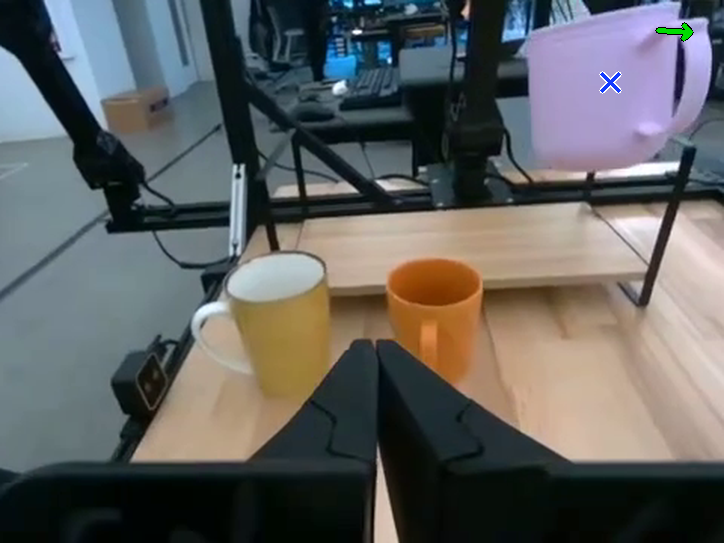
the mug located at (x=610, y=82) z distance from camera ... 1.0 feet
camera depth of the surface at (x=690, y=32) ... 0.9 feet
